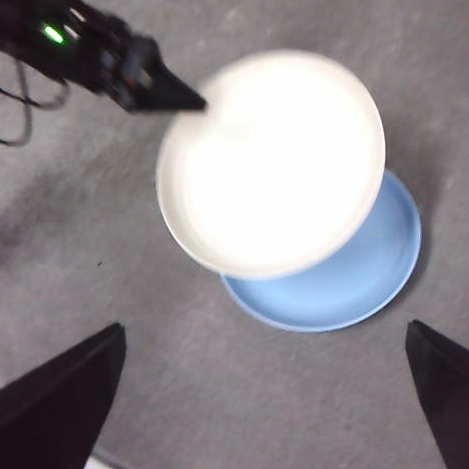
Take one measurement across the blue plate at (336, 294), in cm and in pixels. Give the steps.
Actual size: about 17.8 cm
Edge pixels: (260, 319), (419, 216)
Size in pixels = sqrt((419 - 260)^2 + (319 - 216)^2) = 189 px
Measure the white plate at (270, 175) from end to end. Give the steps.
Actual size: about 20.0 cm
Edge pixels: (195, 259), (350, 72)
Size in pixels = sqrt((350 - 195)^2 + (259 - 72)^2) = 243 px
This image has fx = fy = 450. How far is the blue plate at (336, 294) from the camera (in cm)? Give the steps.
Depth = focal length * actual size / size in pixels = 450 * 17.8 / 189 = 42.4 cm
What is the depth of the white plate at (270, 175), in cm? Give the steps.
Depth = focal length * actual size / size in pixels = 450 * 20.0 / 243 = 37.0 cm
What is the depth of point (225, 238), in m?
0.380
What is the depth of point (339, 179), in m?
0.373
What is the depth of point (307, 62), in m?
0.384
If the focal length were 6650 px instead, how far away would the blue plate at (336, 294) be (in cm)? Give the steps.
Depth = focal length * actual size / size in pixels = 6650 * 17.8 / 189 = 626.3 cm
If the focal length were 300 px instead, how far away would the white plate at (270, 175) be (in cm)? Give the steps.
Depth = focal length * actual size / size in pixels = 300 * 20.0 / 243 = 24.7 cm
